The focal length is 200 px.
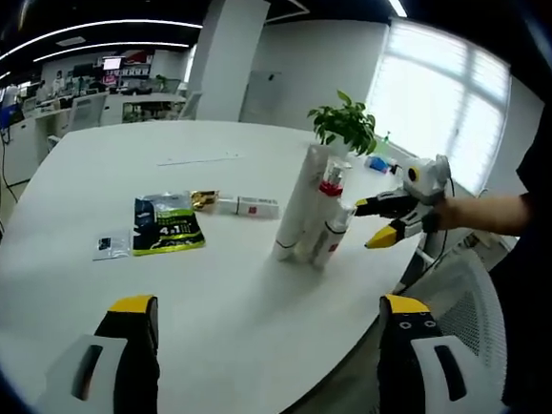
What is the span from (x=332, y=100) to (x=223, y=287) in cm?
290.0

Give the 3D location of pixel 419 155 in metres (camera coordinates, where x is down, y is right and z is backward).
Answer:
(-0.589, 1.674, -1.849)

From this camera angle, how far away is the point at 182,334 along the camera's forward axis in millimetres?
174

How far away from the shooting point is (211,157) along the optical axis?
1.960 feet

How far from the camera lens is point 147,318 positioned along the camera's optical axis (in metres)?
0.071

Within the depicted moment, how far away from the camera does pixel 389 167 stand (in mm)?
1366

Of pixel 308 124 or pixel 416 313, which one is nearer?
pixel 416 313

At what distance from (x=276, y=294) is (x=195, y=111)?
118.86 inches

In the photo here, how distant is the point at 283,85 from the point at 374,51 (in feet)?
5.429

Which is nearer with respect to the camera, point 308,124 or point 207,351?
point 207,351

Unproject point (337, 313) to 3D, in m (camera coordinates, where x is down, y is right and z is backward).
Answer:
(0.153, 0.089, -0.253)

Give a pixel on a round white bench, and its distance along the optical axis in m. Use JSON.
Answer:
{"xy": [103, 170], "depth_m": 0.384}

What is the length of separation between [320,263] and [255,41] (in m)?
3.409

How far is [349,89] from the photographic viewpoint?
2.270 meters

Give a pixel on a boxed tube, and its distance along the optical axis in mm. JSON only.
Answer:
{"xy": [246, 206], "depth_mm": 384}

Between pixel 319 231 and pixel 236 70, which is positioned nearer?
pixel 319 231

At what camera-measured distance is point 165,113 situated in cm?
280.4

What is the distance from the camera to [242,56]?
2.442 meters

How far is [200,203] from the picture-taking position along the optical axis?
1.237 ft
